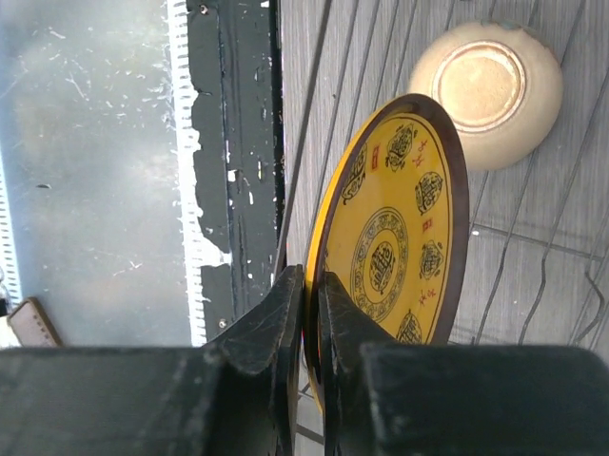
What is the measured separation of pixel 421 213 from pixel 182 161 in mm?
350

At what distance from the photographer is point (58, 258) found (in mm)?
610

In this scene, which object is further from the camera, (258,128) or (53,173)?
(53,173)

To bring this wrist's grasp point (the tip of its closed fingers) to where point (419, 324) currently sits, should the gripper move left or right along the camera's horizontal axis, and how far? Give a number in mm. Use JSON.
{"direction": "right", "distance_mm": 60}

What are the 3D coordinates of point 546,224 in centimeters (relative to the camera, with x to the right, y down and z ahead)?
(20.4, -0.3, 33.8)

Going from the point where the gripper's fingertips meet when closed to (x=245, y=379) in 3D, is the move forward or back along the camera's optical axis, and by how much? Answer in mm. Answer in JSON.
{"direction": "back", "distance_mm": 109}

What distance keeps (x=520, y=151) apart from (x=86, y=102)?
512 mm

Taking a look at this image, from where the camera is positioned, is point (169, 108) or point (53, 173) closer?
point (169, 108)

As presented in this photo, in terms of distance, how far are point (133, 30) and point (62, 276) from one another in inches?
14.31

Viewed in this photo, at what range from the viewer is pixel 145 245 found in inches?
20.88

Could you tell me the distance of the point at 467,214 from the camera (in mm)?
231

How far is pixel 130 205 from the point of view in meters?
0.530

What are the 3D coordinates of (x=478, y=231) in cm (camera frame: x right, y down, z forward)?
(15.5, 0.3, 36.2)

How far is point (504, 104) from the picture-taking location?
10.33 inches

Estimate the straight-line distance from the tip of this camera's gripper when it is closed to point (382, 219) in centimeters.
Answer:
5.2

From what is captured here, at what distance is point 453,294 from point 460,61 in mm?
155

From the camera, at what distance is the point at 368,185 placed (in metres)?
0.171

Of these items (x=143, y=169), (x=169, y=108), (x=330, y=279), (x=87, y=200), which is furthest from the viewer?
(x=87, y=200)

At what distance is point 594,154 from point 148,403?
381 mm

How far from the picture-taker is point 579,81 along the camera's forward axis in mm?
313

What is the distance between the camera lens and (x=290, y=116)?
42.1 cm

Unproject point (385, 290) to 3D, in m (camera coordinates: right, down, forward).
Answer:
(0.039, 0.030, 0.195)

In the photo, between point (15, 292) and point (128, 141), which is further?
point (15, 292)

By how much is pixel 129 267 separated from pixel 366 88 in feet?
1.245

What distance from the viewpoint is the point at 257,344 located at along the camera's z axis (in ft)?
0.259

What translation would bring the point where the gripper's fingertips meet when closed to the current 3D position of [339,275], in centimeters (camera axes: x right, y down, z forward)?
(1.2, 0.2, 1.2)

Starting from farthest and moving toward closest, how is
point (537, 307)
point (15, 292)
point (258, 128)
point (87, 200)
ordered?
1. point (15, 292)
2. point (87, 200)
3. point (258, 128)
4. point (537, 307)
